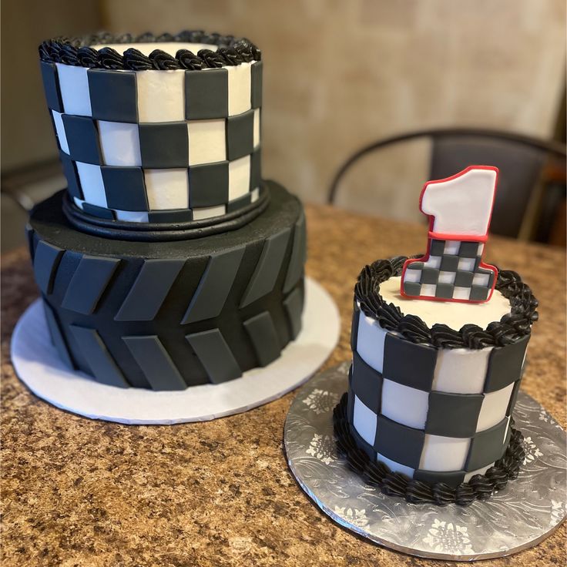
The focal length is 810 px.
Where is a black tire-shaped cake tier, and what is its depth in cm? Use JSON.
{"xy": [171, 297], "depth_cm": 59.2}
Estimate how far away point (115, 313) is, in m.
0.60
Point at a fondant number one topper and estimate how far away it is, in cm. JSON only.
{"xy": [455, 239], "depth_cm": 52.8}
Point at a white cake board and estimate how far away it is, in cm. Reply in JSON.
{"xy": [173, 403], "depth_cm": 61.6}
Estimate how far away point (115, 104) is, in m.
0.56
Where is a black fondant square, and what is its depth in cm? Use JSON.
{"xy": [367, 384], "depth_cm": 53.3}
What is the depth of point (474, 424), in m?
0.51
